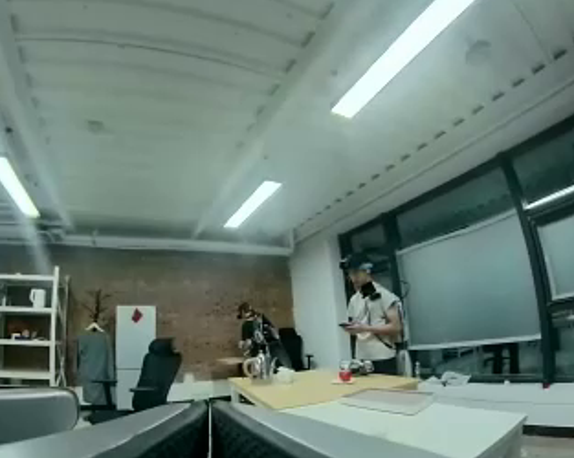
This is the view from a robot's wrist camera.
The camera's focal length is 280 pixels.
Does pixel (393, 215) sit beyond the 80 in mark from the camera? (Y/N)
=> Y
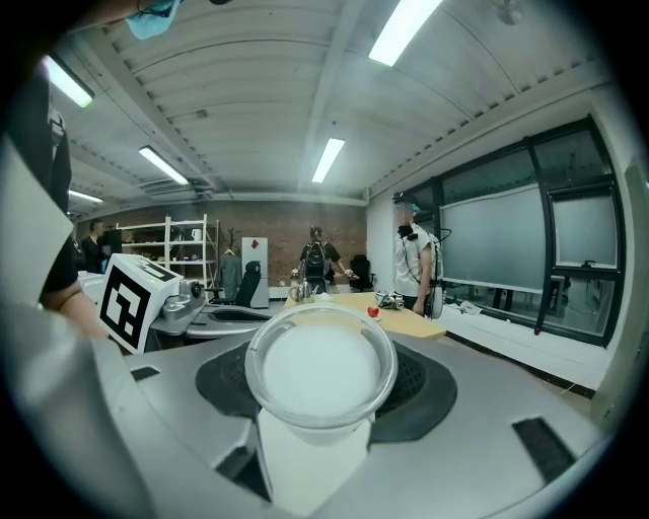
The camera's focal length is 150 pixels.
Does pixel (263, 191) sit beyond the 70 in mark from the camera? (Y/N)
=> Y
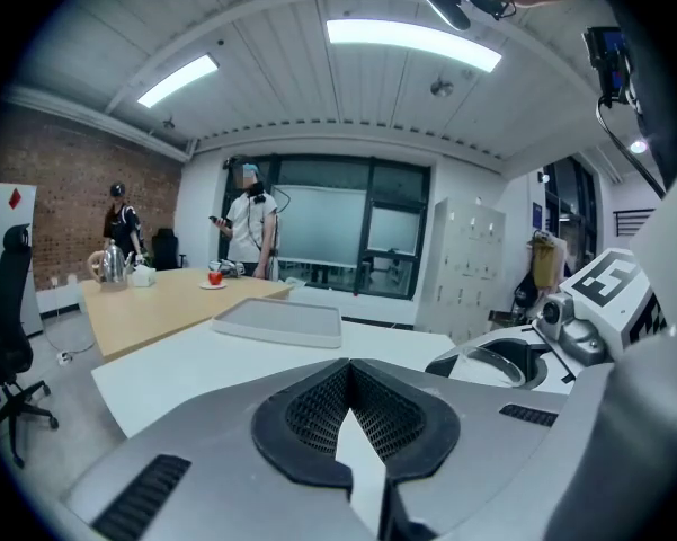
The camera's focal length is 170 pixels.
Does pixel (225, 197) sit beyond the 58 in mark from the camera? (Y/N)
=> Y
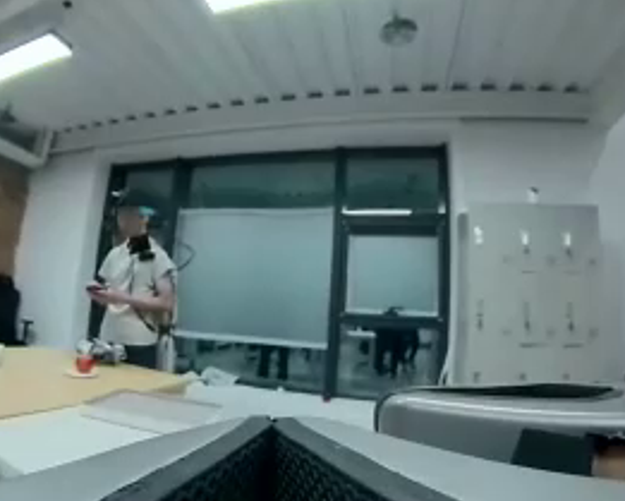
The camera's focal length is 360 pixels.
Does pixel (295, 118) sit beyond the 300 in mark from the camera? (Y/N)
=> N
